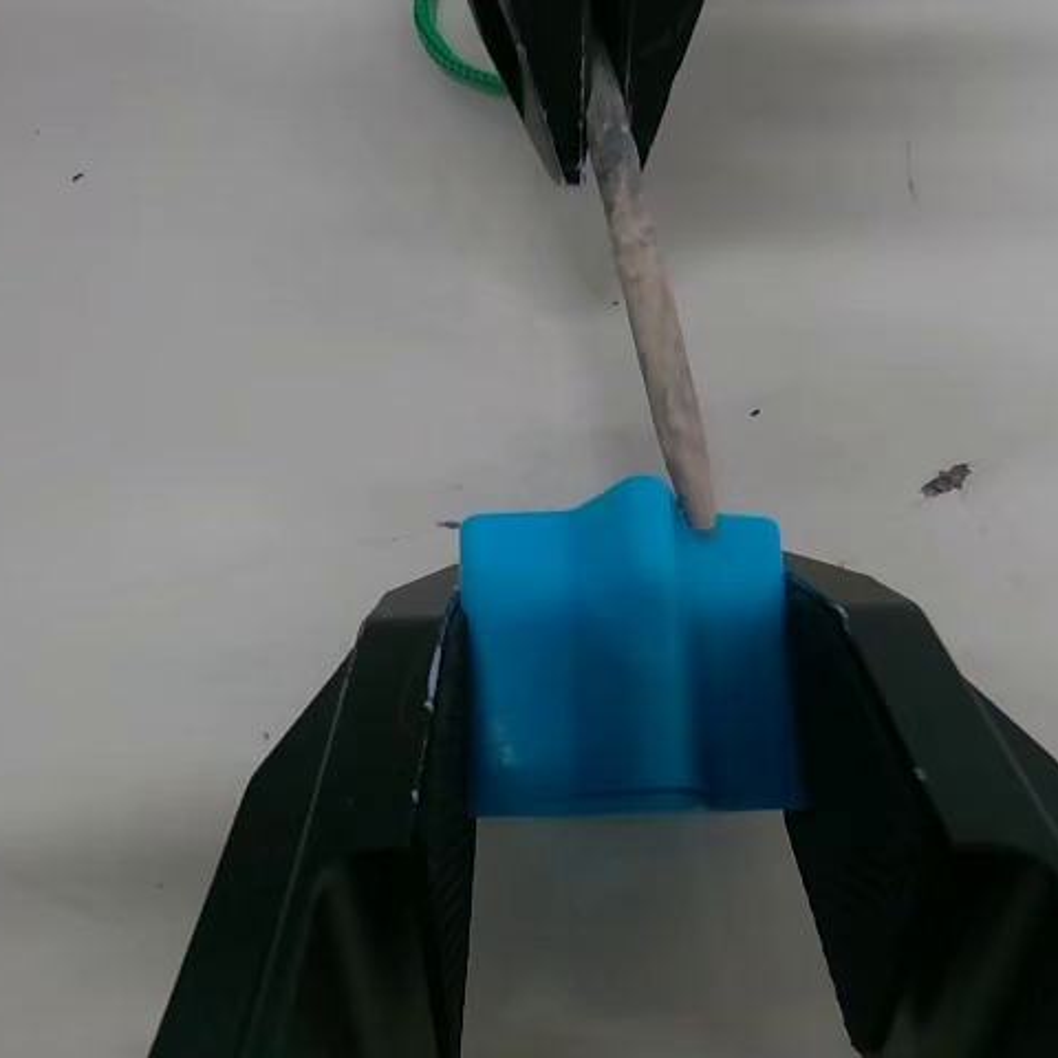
What's the blue block's width?

roughly 2.9 cm

